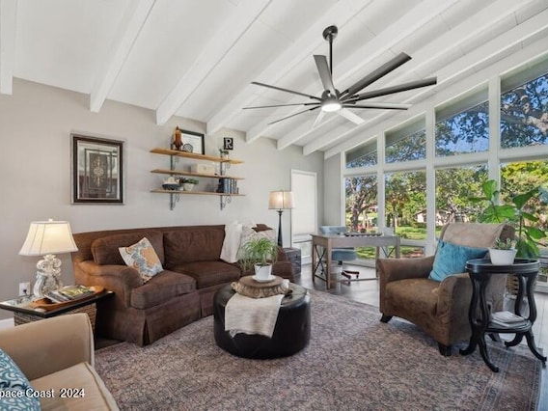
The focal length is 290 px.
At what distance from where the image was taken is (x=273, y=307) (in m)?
2.27

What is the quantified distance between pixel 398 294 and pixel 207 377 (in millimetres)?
1862

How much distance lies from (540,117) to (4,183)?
658 centimetres

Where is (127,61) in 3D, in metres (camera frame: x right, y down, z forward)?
(-1.56, -1.54, 3.07)

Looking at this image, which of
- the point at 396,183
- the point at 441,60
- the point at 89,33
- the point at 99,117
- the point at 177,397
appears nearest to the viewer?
the point at 177,397

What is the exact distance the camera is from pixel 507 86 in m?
4.49

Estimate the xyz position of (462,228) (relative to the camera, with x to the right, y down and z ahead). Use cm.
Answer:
(187, 23, 302)

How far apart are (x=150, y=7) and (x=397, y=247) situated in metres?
4.54

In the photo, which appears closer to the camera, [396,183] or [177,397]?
[177,397]

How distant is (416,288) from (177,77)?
3.43 metres

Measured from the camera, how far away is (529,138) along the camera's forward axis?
14.1ft

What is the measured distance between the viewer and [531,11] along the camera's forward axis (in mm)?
3632

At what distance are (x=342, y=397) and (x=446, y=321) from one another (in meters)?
1.10

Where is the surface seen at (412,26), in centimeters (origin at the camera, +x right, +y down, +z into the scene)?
(145, -189, 318)

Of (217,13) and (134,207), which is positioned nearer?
(217,13)

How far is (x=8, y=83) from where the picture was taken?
273 centimetres

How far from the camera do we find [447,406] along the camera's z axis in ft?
5.98

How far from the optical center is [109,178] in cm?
353

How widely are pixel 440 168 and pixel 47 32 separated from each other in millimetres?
5589

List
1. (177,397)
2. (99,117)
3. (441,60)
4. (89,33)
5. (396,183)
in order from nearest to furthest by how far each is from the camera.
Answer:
(177,397)
(89,33)
(99,117)
(441,60)
(396,183)

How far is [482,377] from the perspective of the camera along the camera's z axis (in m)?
2.13

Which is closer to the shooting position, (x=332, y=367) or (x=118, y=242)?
(x=332, y=367)

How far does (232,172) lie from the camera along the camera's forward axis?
4921 millimetres
